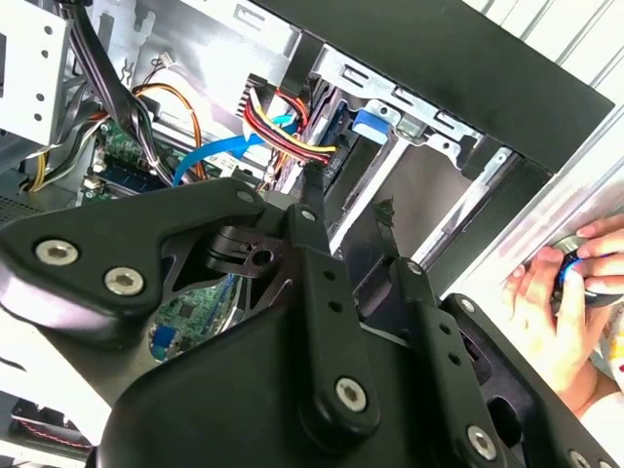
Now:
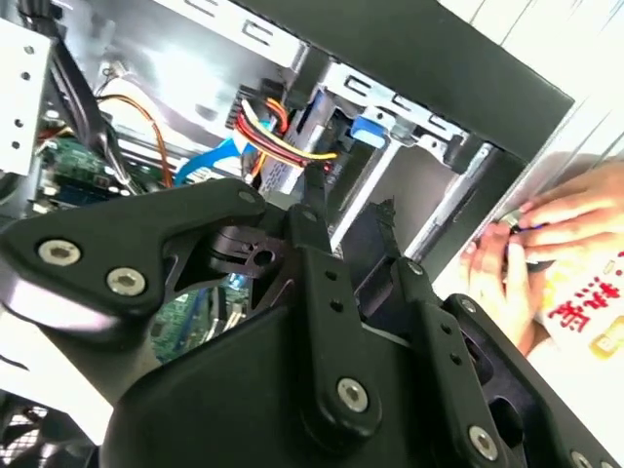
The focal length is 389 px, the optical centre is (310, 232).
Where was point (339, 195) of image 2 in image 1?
[342, 193]
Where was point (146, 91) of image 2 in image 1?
[191, 82]
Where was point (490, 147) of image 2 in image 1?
[509, 152]
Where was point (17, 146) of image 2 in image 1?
[39, 118]
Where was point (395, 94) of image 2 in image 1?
[395, 86]
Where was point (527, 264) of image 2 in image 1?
[586, 296]
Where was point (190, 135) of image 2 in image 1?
[230, 126]
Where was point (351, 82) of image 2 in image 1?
[347, 72]
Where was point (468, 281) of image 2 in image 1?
[513, 307]
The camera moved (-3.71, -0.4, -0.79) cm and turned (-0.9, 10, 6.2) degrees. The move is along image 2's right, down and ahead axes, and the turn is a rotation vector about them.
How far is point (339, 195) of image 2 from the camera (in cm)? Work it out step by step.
Match in image 1: (342, 193)
Lens distortion: small
Without the rotation = (342, 193) rotated by (0.9, -10, -6.2) degrees = (269, 187)
Parallax in x = 269 - 339 = -70 px
Pixels from centre = 269 - 310 = -41 px
Depth = (focal length · move right - pixels from centre · move ahead) / parallax = (389 · (-3.71) - (-41) · (-0.79)) / (-70) = (-1443.19 - 32.39) / (-70) = -1475.58 / (-70) = 21.1 cm
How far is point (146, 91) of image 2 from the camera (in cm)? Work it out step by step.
Match in image 1: (191, 82)
Lens distortion: small
Without the rotation = (191, 82) rotated by (0.9, -10, -6.2) degrees = (93, 82)
Parallax in x = 93 - 146 = -53 px
Pixels from centre = 93 - 310 = -217 px
Depth = (focal length · move right - pixels from centre · move ahead) / parallax = (389 · (-3.71) - (-217) · (-0.79)) / (-53) = (-1443.19 - 171.43) / (-53) = -1614.62 / (-53) = 30.5 cm
